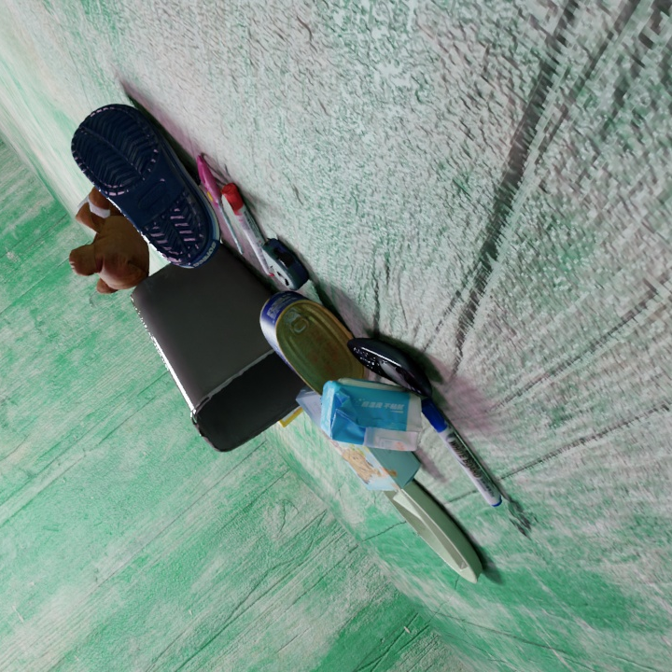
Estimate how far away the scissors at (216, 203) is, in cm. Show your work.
Edges: (198, 155), (240, 253)
Physical span across the view ≈ 11.4 cm
Span in the image = √((240 − 198)² + (253 − 155)²) = 107 px
Focal length ≈ 860 px
Depth = focal length × physical span ÷ span in the image = 860 × 11.4 ÷ 107 = 91.6 cm
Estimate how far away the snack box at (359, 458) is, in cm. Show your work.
Edges: (296, 399), (415, 473)
Physical span across the view ≈ 18.7 cm
Span in the image = √((415 − 296)² + (473 − 399)²) = 140 px
Depth = focal length × physical span ÷ span in the image = 860 × 18.7 ÷ 140 = 114.9 cm
